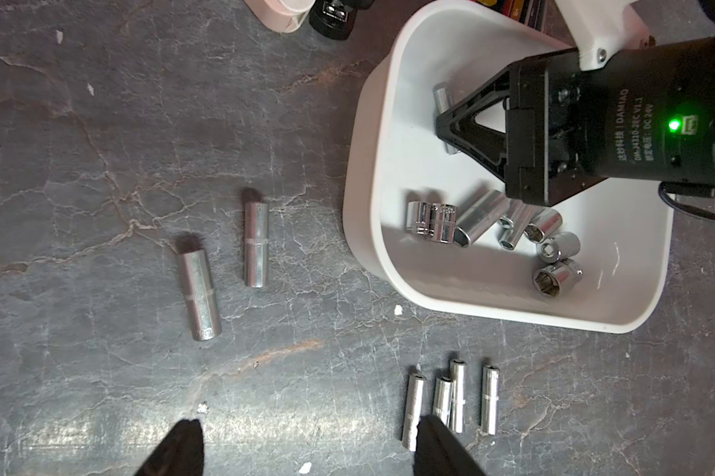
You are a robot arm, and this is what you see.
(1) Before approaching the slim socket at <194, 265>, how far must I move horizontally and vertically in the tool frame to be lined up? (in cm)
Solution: Left: 6.4 cm; down: 2.8 cm.
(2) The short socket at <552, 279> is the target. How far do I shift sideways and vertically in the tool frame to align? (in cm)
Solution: Right: 19.9 cm; down: 8.9 cm.
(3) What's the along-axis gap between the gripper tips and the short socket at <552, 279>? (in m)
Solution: 0.191 m.
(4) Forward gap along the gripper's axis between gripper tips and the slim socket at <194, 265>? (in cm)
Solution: 11.7 cm.
